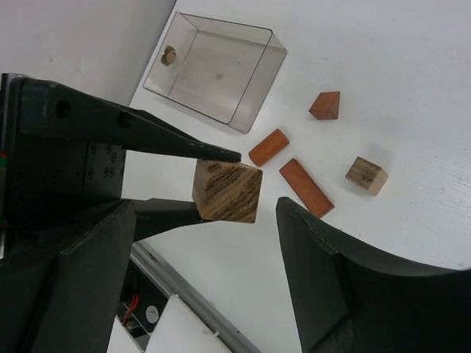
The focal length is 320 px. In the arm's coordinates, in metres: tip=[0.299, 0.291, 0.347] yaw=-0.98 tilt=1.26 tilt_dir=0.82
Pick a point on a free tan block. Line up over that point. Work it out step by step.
Free tan block: at (226, 186)
Spot straight below the gripper: (231, 210)
Gap right in the picture ≈ 0.001 m
Gap up in the picture ≈ 0.012 m
Picture right, in the arm's axes = (cos(yaw), sin(yaw)) = (cos(-0.98), sin(-0.98)) = (0.557, -0.830)
Picture up, in the arm's axes = (-sin(yaw), cos(yaw)) = (0.830, 0.557)
Move = gap right * picture right + gap up * picture up = 0.001 * (0.557, -0.830) + 0.012 * (0.830, 0.557) = (0.011, 0.006) m
New position = tip + move = (0.299, 0.291) + (0.011, 0.006) = (0.310, 0.297) m
Distance to move = sqrt(0.011^2 + 0.006^2) = 0.013 m
Lined up already (within 0.02 m)? 0.013 < 0.02, so yes
